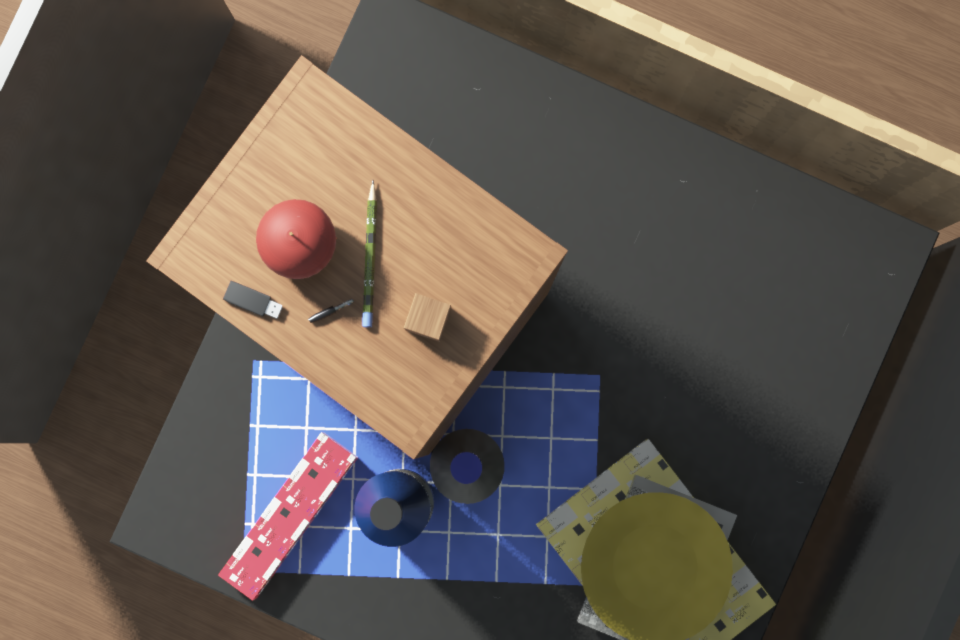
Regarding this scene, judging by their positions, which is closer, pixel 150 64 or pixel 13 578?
pixel 150 64

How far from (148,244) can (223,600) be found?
0.56 m

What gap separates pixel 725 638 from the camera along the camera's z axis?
6.360 ft

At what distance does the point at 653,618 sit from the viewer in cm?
191.0

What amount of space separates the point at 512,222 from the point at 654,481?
519 millimetres

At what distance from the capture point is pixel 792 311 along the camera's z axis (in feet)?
6.52

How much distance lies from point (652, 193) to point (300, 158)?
1.896 feet

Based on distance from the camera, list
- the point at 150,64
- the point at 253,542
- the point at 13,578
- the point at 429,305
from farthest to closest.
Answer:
the point at 13,578 > the point at 150,64 > the point at 253,542 > the point at 429,305

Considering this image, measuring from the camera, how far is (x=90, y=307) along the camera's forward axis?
2.66 m

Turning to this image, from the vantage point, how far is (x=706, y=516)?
190.4 cm

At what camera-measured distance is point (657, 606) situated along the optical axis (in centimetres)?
191.5

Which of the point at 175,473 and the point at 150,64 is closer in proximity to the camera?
the point at 175,473

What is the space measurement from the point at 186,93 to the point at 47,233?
46.0 cm

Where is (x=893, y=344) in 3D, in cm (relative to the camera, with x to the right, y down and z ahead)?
(49.5, 2.9, 211.6)

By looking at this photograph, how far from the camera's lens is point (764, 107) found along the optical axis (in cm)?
186.3

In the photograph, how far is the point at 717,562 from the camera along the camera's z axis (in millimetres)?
1907

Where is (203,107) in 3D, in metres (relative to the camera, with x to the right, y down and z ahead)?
(-0.429, -0.329, 2.740)

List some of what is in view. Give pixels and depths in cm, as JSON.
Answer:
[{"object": "bottle", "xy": [394, 507], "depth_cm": 167.3}, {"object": "plug", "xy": [329, 311], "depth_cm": 152.2}]
